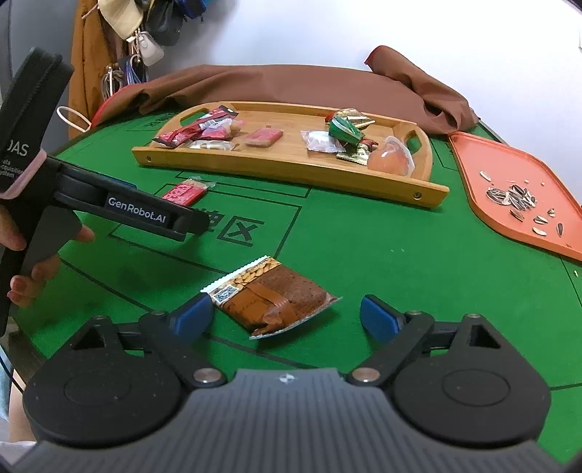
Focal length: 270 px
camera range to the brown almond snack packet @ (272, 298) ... 14.4 centimeters.
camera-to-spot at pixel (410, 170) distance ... 24.9 centimeters.
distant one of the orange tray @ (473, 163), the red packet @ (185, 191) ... The orange tray.
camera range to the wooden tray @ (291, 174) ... 27.0 centimeters.
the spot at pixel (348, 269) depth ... 19.0 centimeters.
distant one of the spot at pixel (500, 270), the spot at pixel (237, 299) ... The spot at pixel (500, 270).
